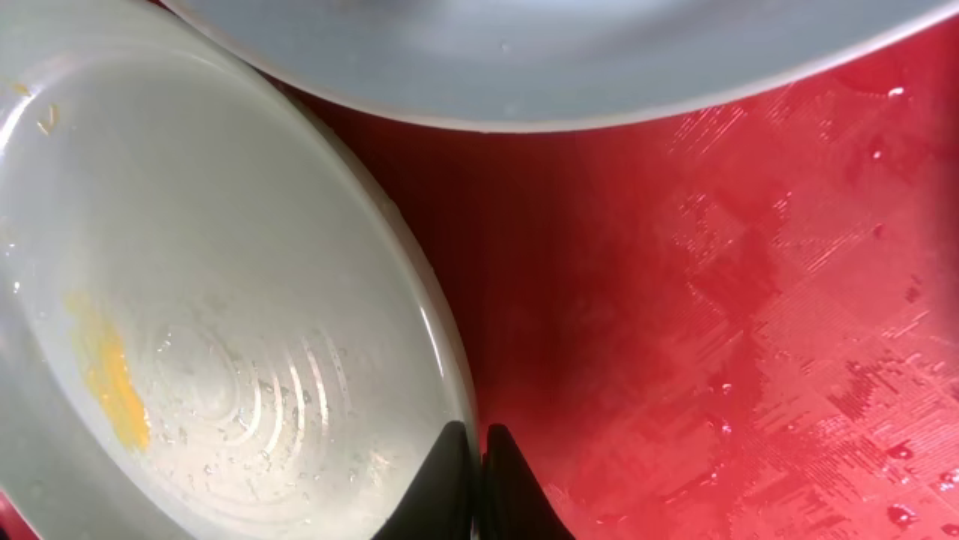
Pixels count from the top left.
Tell me which way, left or right, the TCP should go for the white plate at (204, 248).
Answer:
left
Quick one: in the hand's frame, is the white plate at (204, 248) up or down from the tool line, and how far? Use m. Number only. Use signs: + is up.
Answer:
+0.026
